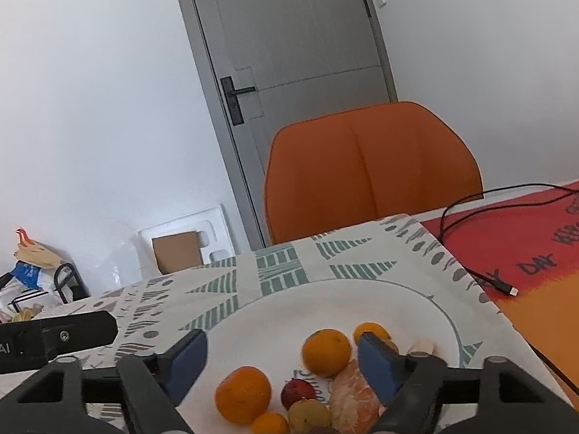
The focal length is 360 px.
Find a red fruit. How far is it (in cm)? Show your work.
Pixel: (298, 390)
Endpoints: (280, 398), (312, 385)
Size in the image = sqrt((312 - 280)^2 + (398 - 385)^2) = 35 px
True size: about 2.4 cm
Depth = focal length * true size / size in the image = 360 * 2.4 / 35 = 24.7 cm
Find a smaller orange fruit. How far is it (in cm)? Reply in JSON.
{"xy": [271, 425], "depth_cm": 20.7}
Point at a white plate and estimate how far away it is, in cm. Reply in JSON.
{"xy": [266, 333], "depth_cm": 31.0}
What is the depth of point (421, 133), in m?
0.72
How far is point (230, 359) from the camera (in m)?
0.29
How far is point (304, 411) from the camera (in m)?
0.21
